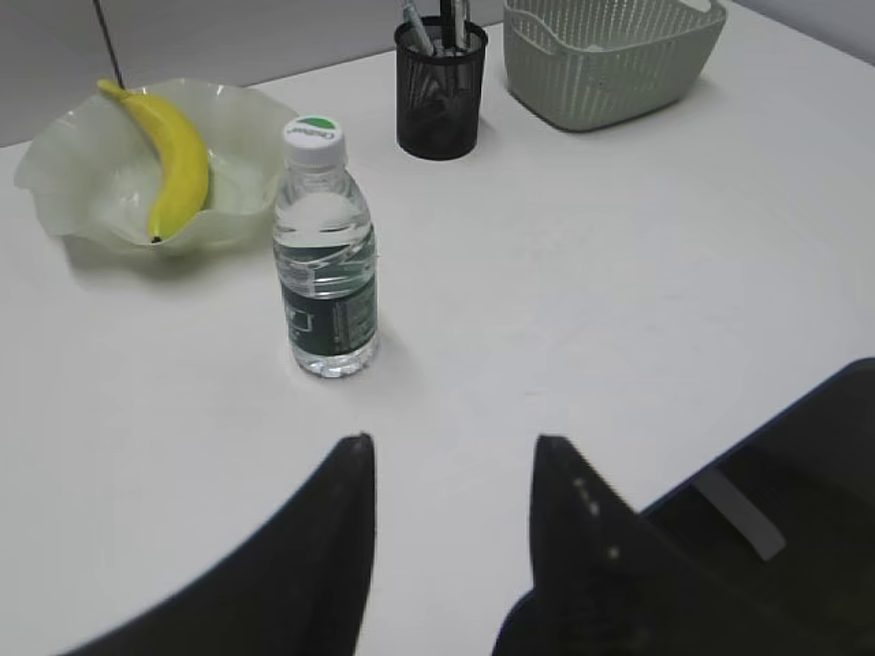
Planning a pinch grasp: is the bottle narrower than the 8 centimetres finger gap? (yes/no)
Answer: yes
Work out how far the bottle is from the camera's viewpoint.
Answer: 37.4 centimetres
